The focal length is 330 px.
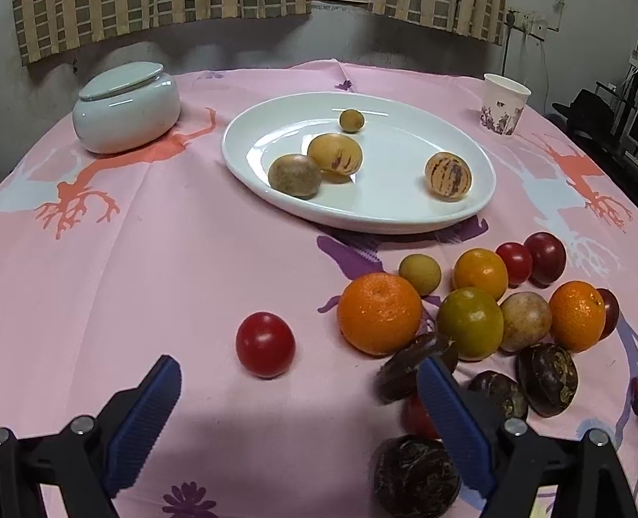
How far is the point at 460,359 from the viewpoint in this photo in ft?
0.552

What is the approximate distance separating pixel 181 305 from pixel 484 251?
7.53 inches

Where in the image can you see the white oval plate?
(383, 214)

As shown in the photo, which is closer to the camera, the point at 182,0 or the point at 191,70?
the point at 182,0

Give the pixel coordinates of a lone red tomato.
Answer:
[265,344]

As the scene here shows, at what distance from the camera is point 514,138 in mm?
405

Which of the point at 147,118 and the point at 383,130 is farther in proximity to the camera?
the point at 383,130

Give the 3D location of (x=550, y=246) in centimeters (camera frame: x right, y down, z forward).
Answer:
(18.0, -1.1, 20.9)

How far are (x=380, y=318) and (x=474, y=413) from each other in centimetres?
8.4

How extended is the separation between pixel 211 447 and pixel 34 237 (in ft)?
0.784

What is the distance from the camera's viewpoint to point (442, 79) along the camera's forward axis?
552mm

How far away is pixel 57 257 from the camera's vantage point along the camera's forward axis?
0.647 ft

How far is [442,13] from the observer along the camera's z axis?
0.691 m

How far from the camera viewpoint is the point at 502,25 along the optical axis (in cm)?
74.5

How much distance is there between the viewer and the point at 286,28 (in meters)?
0.814

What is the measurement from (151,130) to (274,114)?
0.463ft

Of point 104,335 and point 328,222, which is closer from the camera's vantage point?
point 104,335

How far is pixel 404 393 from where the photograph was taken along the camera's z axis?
0.461 ft

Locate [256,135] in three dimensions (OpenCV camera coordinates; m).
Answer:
(-0.062, -0.126, 0.314)

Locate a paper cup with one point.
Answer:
(503, 103)

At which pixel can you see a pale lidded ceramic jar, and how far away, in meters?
(126, 107), 0.282 meters
